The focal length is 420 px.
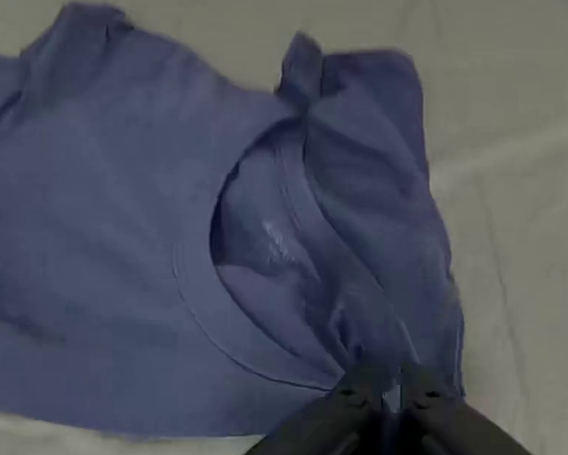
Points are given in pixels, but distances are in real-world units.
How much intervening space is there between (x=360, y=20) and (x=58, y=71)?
28.1 centimetres

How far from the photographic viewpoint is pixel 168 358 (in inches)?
7.30

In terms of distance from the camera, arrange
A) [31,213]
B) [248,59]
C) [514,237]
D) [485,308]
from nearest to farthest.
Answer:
[485,308]
[514,237]
[31,213]
[248,59]

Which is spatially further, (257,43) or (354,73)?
(257,43)

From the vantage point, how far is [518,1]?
0.385 metres

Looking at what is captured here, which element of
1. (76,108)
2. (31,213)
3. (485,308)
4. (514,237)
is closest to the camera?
(485,308)

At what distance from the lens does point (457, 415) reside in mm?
79

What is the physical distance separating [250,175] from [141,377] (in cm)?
11.4

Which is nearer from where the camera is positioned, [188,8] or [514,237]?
[514,237]

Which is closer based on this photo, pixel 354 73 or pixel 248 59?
pixel 354 73

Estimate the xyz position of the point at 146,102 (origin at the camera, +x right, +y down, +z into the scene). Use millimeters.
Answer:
(-97, -82, 273)

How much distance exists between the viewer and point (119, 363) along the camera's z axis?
19.0 cm

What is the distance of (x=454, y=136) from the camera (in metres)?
0.264

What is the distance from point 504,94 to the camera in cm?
28.5

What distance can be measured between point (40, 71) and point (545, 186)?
39.9cm

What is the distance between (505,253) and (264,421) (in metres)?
0.155

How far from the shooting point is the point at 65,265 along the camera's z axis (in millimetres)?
223

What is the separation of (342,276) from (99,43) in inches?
11.41

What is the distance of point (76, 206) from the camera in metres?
0.242

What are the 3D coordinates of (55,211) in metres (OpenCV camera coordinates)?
(-0.144, -0.007, 0.243)

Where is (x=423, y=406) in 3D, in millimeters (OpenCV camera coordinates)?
(28, 40, 83)

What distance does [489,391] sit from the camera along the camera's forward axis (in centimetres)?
17.1

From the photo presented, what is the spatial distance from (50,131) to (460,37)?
0.359 meters
